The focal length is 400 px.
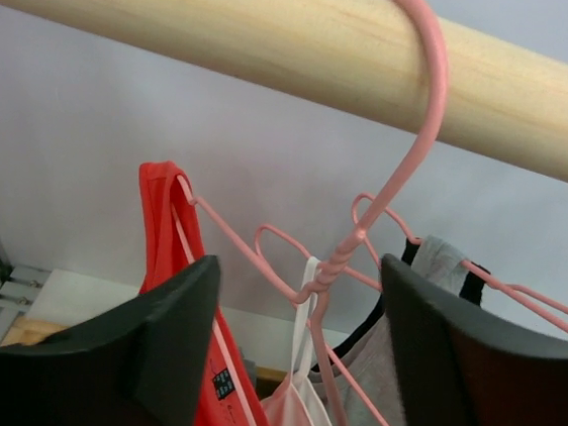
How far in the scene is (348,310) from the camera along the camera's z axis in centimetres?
61.5

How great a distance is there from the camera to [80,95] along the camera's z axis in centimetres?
38.1

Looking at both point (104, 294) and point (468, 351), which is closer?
point (468, 351)

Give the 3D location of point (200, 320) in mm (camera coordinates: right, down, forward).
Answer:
(-26, 33, 123)

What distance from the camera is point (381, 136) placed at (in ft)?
1.237

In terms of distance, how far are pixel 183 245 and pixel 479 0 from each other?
28.3cm

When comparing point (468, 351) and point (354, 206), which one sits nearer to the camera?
point (468, 351)

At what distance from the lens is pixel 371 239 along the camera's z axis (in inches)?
19.27

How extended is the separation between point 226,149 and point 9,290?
44.2 cm

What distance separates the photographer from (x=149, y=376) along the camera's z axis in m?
0.084

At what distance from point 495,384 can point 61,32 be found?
15.62 inches

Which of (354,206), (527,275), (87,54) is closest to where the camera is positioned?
(87,54)

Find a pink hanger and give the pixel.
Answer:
(410, 164)

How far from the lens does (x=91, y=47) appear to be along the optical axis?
1.125 feet

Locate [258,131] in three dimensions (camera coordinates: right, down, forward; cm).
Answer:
(-2.5, -8.0, 38.9)

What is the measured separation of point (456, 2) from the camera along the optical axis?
0.931ft

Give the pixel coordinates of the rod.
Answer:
(270, 22)

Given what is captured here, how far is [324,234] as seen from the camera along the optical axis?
49.1 centimetres

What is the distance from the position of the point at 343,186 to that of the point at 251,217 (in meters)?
0.123
